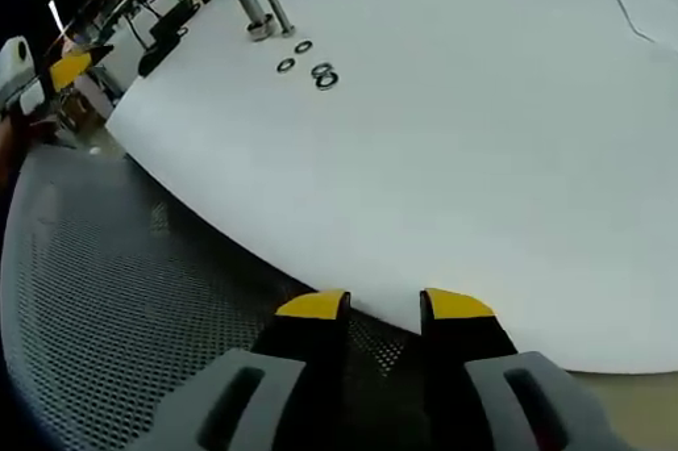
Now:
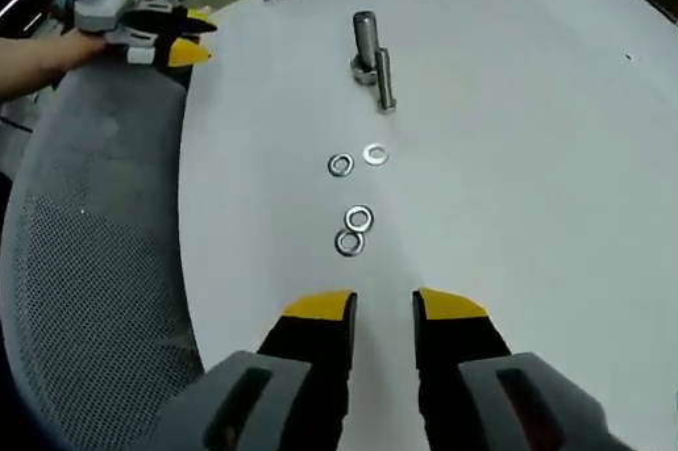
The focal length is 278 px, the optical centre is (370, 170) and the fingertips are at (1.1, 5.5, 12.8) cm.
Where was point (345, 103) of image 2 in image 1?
[259, 57]
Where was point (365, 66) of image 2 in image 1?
[259, 24]
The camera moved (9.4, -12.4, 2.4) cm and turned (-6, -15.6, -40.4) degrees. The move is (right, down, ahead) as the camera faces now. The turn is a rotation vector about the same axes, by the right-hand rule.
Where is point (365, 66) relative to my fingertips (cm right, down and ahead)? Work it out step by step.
Match in image 1: (259, 24)
Lens distortion: large, but it mostly cancels out here
Without the rotation = (259, 24) rotated by (6, 15.6, 40.4) degrees = (464, -25)
Parallax in x = 464 − 365 = 99 px
Pixels from centre = 464 − 370 = 94 px
Depth = (focal length × move right − pixels from centre × move ahead) / parallax = (278 × 9.4 − 94 × 2.4) / 99 = (2613.2 − 225.6) / 99 = 2387.6 / 99 = 24.1 cm
Right of the camera ≈ -0.5 cm
Down from the camera ≈ -9.5 cm
From the fingertips = (right, down, depth) − fingertips = (-0.5, -9.5, 24.1) − (1.1, 5.5, 12.8) = (-1.6, -15.0, 11.3) cm
Between the fingers? no
